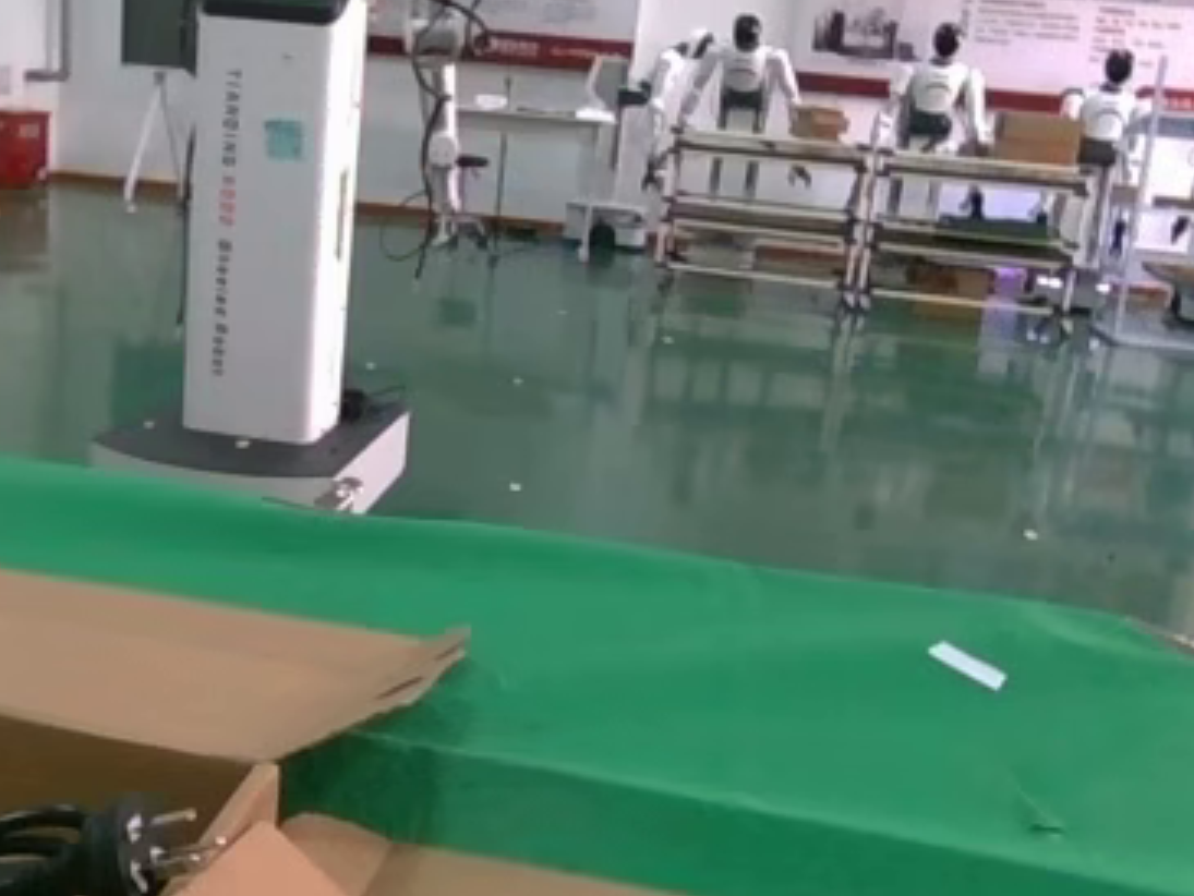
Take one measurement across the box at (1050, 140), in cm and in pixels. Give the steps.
Real size ≈ 36.9 cm
Edge pixels: (994, 135), (1082, 143)
Size in pixels = √((1082 − 994)² + (143 − 135)²) = 88 px
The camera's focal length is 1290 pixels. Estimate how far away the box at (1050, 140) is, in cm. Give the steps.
Depth = focal length × real size ÷ size in pixels = 1290 × 36.9 ÷ 88 = 540.9 cm
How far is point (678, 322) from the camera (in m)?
5.30
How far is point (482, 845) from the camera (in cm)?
49.1
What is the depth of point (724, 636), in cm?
67.4
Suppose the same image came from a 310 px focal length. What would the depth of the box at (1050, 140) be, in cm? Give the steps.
Depth = focal length × real size ÷ size in pixels = 310 × 36.9 ÷ 88 = 130.0 cm
